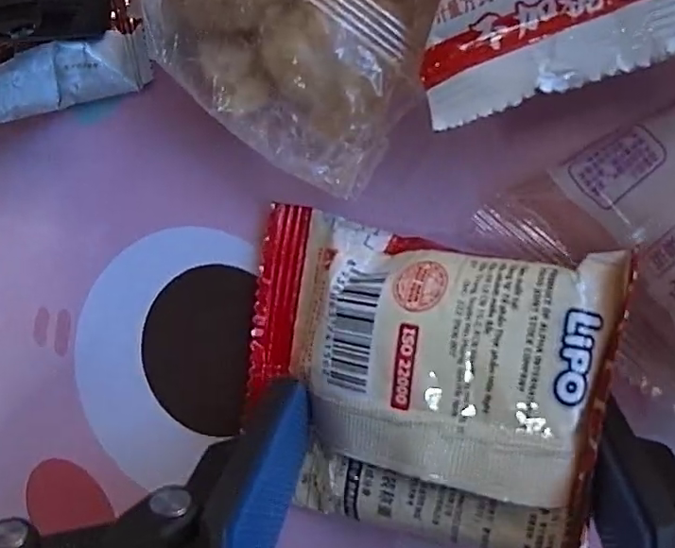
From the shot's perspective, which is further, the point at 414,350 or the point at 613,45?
the point at 414,350

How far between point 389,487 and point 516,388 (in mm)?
35

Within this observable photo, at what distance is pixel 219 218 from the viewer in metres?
0.14

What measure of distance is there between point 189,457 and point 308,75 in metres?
0.09

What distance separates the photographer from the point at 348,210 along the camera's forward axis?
132 millimetres

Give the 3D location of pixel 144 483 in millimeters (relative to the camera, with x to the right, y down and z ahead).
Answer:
(-51, 53, 137)

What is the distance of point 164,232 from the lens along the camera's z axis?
14.0cm

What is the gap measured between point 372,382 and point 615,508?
52mm

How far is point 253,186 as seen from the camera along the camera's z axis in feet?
0.45

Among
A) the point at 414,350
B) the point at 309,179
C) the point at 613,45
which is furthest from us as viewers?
the point at 309,179

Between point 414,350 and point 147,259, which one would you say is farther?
point 147,259

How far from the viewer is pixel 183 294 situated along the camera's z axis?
5.43 inches

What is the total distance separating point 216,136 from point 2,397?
9.9 cm

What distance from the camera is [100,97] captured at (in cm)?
14.6

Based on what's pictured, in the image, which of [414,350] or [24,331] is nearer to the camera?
[414,350]

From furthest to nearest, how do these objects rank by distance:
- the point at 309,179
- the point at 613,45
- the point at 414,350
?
the point at 309,179 > the point at 414,350 > the point at 613,45

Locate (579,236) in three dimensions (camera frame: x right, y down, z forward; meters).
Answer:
(0.053, -0.008, 0.118)

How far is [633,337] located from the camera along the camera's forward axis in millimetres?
115

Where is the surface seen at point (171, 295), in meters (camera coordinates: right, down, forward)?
(-0.041, 0.005, 0.139)

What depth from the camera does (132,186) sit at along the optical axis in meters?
0.14

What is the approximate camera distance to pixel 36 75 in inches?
5.18

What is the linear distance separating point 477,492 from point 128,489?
91mm

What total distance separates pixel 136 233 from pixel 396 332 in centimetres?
7.3
